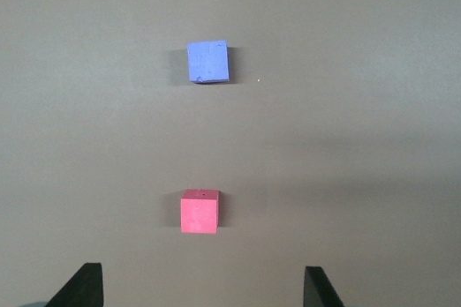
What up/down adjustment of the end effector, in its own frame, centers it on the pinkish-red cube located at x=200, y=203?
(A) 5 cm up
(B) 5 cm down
B
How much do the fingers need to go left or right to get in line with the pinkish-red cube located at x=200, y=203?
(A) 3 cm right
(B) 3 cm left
B
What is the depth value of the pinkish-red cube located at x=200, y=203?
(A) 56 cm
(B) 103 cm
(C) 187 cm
A
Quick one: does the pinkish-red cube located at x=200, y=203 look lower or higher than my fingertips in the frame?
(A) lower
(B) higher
B
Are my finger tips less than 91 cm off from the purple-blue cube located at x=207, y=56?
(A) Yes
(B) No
A
